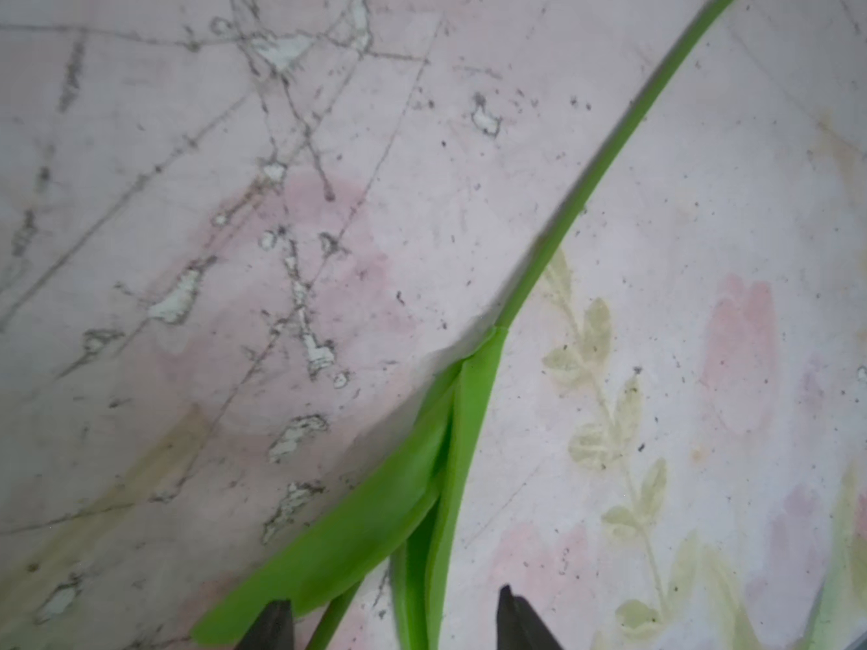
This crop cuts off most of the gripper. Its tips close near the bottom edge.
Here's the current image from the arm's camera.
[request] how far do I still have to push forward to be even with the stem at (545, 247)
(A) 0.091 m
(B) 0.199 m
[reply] A
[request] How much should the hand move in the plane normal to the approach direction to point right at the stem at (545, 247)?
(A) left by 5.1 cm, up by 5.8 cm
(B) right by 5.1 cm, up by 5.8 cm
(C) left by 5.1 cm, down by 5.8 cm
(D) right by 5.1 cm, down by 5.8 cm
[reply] B
